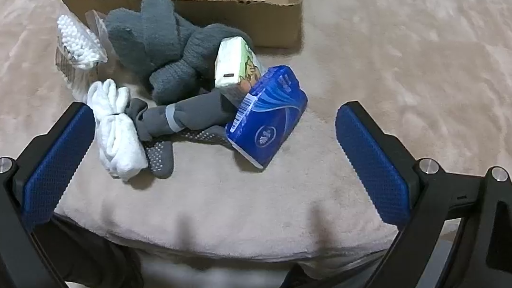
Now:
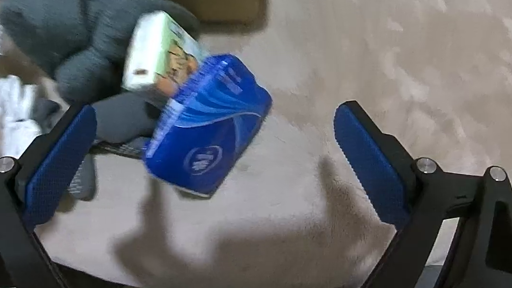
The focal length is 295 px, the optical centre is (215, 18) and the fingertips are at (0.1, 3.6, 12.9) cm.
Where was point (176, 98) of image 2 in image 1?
[251, 93]
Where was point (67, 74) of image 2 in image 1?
[161, 79]
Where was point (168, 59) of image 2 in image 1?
[245, 68]
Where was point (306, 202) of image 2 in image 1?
[330, 173]
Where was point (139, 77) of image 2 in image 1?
[227, 78]
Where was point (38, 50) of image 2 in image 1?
[139, 61]
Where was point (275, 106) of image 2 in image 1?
[309, 105]
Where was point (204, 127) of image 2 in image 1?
[269, 112]
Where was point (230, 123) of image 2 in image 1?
[282, 112]
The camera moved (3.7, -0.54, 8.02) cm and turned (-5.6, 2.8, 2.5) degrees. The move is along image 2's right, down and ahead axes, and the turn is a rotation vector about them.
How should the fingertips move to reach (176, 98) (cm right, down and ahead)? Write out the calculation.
In image 1: (251, 93)
Lens distortion: small
Corrected for the turn = (251, 93) rotated by (5.6, -2.8, -2.5) degrees = (238, 61)
Shift in x = 238 − 176 = 62 px
Pixels from centre = 238 − 215 = 23 px
Depth = (focal length × move right − pixels from centre × move ahead) / shift = (295 × 3.7 − 23 × 8.02) / 62 = (1091.5 − 184.46) / 62 = 907.04 / 62 = 14.6 cm
Right of the camera ≈ -2.0 cm
Down from the camera ≈ 4.1 cm
Offset = (right, down, depth) − fingertips = (-2.0, 4.1, 14.6) − (0.1, 3.6, 12.9) = (-2.1, 0.5, 1.7) cm
Between the fingers? no
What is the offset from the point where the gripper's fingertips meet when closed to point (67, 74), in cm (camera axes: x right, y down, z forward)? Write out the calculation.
In image 1: (161, 79)
Lens distortion: too large to triangulate
Estimated depth ≈ 16.8 cm
Right of the camera ≈ -9.4 cm
Down from the camera ≈ 3.5 cm
Offset = (right, down, depth) − fingertips = (-9.4, 3.5, 16.8) − (0.1, 3.6, 12.9) = (-9.5, -0.1, 3.9) cm
Between the fingers? no
